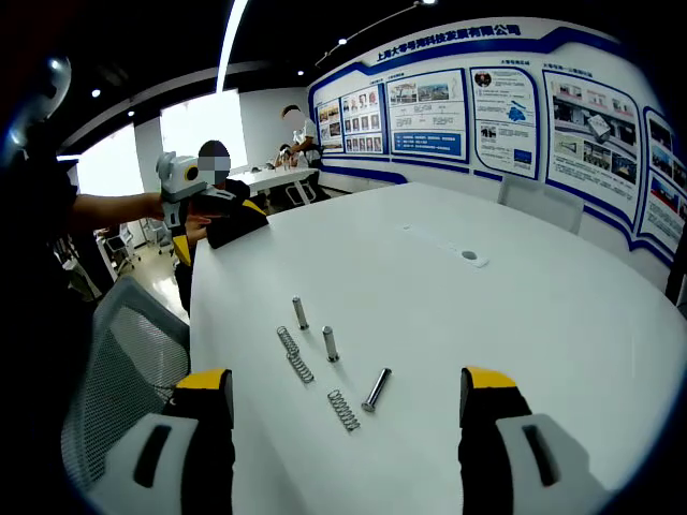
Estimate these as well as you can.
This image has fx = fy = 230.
closer to camera (pixel (487,294) vs pixel (180,113)) - Pixel (487,294)
pixel (365,165) depth value - 11.1 feet
blue-framed wall panels pixel - (505,101)
